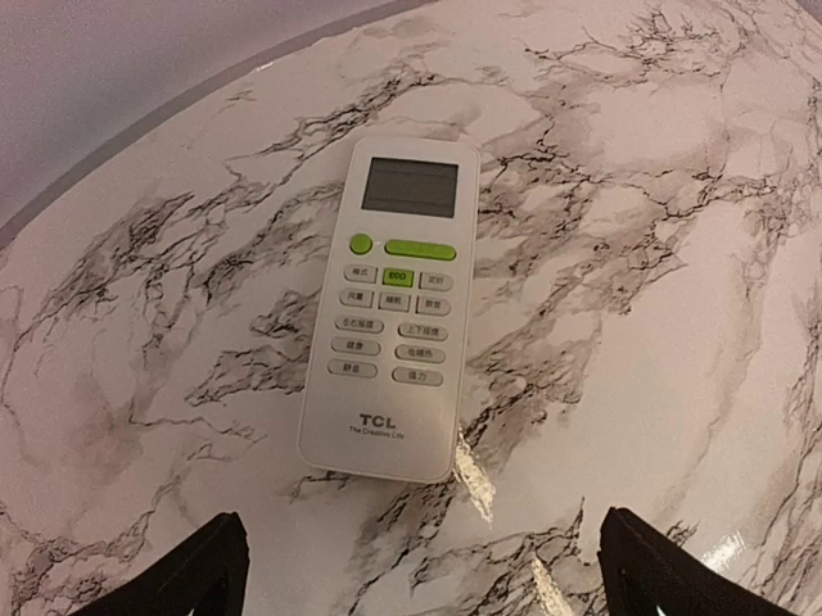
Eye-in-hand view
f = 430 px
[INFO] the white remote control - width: 5.4 centimeters.
